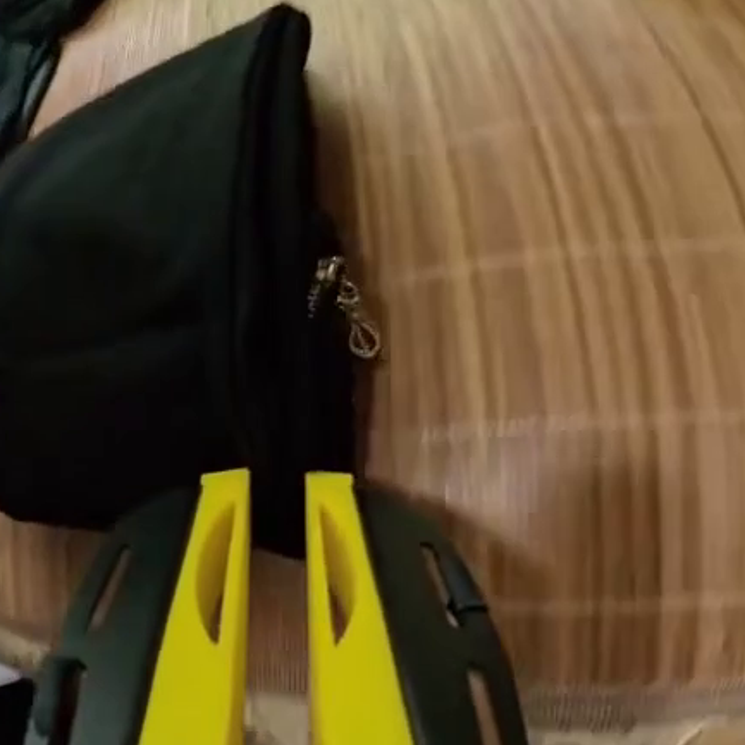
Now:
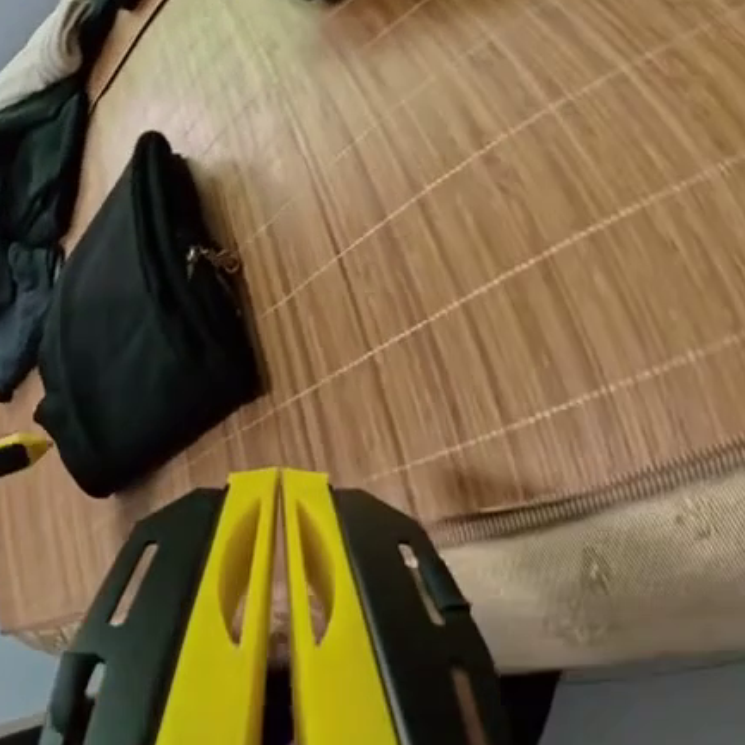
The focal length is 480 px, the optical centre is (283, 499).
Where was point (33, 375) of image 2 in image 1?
out of view
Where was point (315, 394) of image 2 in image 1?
[678, 432]
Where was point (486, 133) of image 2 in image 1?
out of view
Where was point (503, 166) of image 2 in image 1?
out of view
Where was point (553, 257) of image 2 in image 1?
out of view
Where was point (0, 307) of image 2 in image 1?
out of view
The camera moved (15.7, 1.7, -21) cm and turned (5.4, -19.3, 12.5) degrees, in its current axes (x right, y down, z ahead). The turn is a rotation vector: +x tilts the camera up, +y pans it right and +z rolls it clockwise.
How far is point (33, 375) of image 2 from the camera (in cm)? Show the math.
Match in image 1: out of view, so can't triangulate
Depth ≈ 79.8 cm
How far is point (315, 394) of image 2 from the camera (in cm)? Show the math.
Match in image 1: (678, 432)
Lens distortion: too large to triangulate
Depth ≈ 30.0 cm
